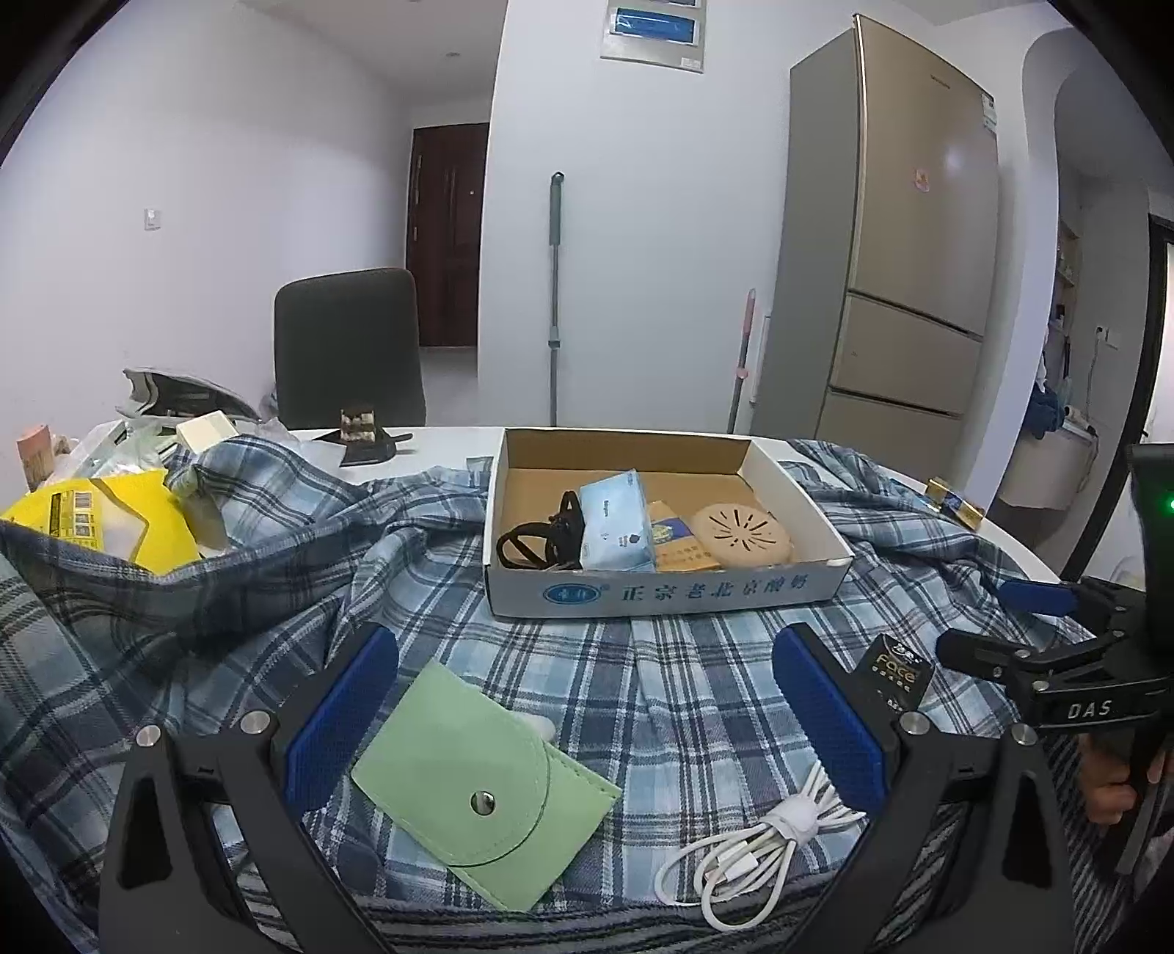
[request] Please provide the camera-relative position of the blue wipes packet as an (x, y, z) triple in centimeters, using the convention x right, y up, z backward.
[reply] [1.8, -2.5, -26.3]
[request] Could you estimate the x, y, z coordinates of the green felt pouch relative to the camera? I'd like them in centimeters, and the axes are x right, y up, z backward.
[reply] [-5.4, -9.6, -14.8]
